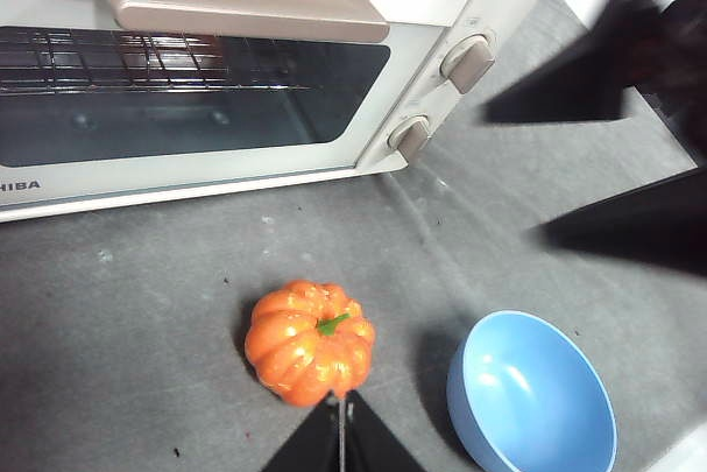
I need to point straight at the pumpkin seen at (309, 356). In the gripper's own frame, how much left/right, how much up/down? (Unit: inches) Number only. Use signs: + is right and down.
[-0.9, 3.3]
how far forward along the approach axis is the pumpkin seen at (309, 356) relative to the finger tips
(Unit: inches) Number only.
7.1
